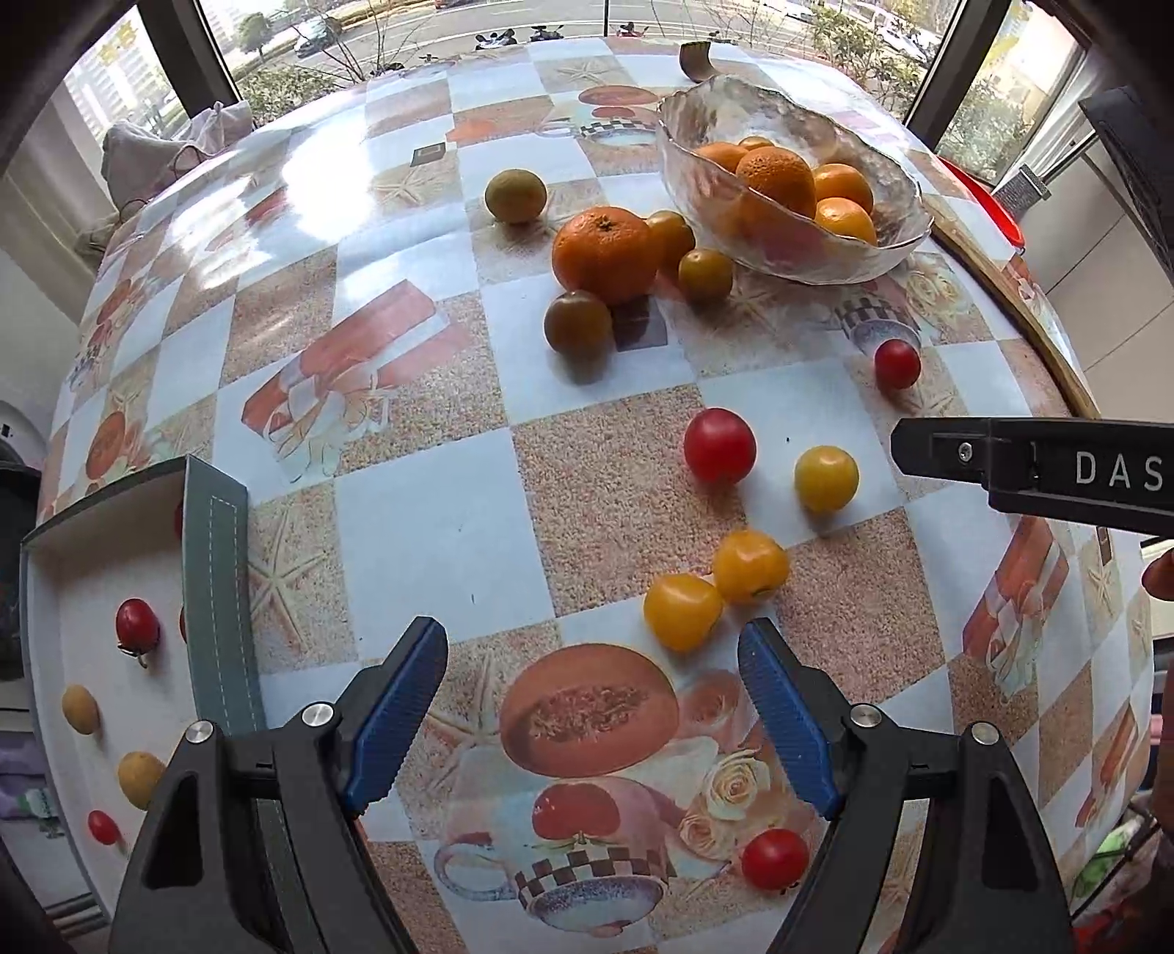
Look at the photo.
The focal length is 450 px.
Query: Let me know whether the red tomato located at column 719, row 442 exceeds 0.9 cm in width.
A. No B. Yes
Result: B. Yes
Query: Please work out how wide the yellow cherry tomato located at column 682, row 607 is.
Result: 2.0 cm
Query: Say which is nearer to the lens: the brown fruit located at column 577, row 323 or the yellow cherry tomato located at column 682, row 607.
A. the yellow cherry tomato B. the brown fruit
Result: A. the yellow cherry tomato
